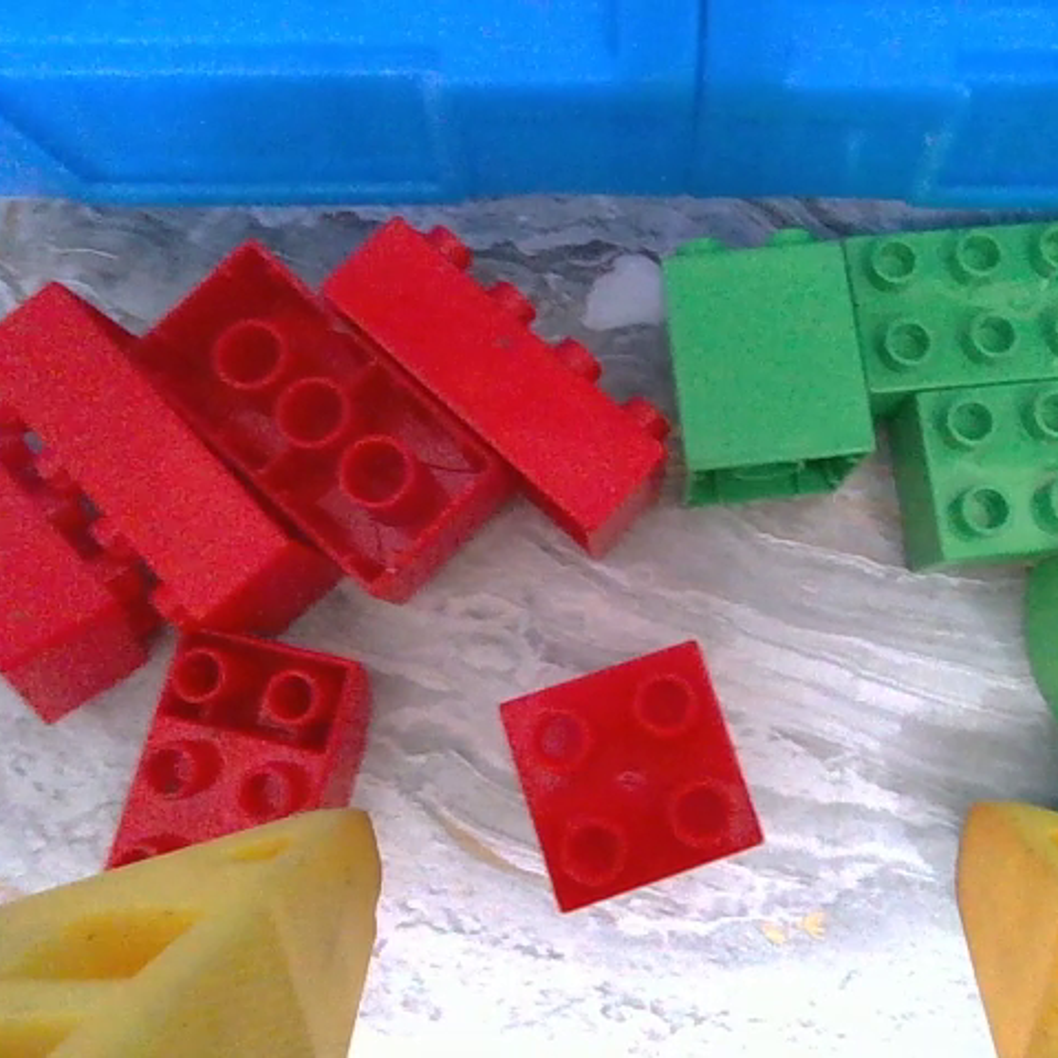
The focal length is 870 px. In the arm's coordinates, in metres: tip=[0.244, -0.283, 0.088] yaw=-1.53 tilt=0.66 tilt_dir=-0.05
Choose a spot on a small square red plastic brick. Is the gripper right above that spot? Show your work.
Small square red plastic brick: pixel (624, 750)
Where the gripper would land: (649, 821)
Gap right in the image: about -0.004 m
Gap up in the image: about 0.010 m
Image right, in the arm's axes = (cos(yaw), sin(yaw)) = (cos(-1.53), sin(-1.53)) = (0.041, -0.999)
Image up, in the arm's axes = (-sin(yaw), cos(yaw)) = (0.999, 0.041)
Move = gap right * image right + gap up * image up = -0.004 * (0.041, -0.999) + 0.010 * (0.999, 0.041) = (0.010, 0.004) m
Goal = tip + move = (0.244, -0.283) + (0.010, 0.004) = (0.254, -0.279) m
Distance to move = sqrt(0.010^2 + 0.004^2) = 0.011 m
Lined up (within 0.02 m)? 0.011 < 0.02, so yes
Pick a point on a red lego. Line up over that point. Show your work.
Red lego: pixel (256, 739)
Where the gripper would land: (649, 821)
Gap right in the image: about -0.066 m
Gap up in the image: about 0.011 m
Image right, in the arm's axes = (cos(yaw), sin(yaw)) = (cos(-1.53), sin(-1.53)) = (0.041, -0.999)
Image up, in the arm's axes = (-sin(yaw), cos(yaw)) = (0.999, 0.041)
Move = gap right * image right + gap up * image up = -0.066 * (0.041, -0.999) + 0.011 * (0.999, 0.041) = (0.008, 0.066) m
Goal = tip + move = (0.244, -0.283) + (0.008, 0.066) = (0.252, -0.217) m
Distance to move = sqrt(0.008^2 + 0.066^2) = 0.066 m
Lined up already (within 0.02 m)? 0.066 >= 0.02, so no
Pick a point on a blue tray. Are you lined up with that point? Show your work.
Blue tray: pixel (100, 100)
Where the gripper would land: (649, 821)
Gap right in the image: about -0.087 m
Gap up in the image: about 0.108 m
Image right, in the arm's axes = (cos(yaw), sin(yaw)) = (cos(-1.53), sin(-1.53)) = (0.041, -0.999)
Image up, in the arm's axes = (-sin(yaw), cos(yaw)) = (0.999, 0.041)
Move = gap right * image right + gap up * image up = -0.087 * (0.041, -0.999) + 0.108 * (0.999, 0.041) = (0.104, 0.091) m
Goal = tip + move = (0.244, -0.283) + (0.104, 0.091) = (0.348, -0.192) m
Distance to move = sqrt(0.104^2 + 0.091^2) = 0.138 m
Lined up (within 0.02 m)? 0.138 >= 0.02, so no
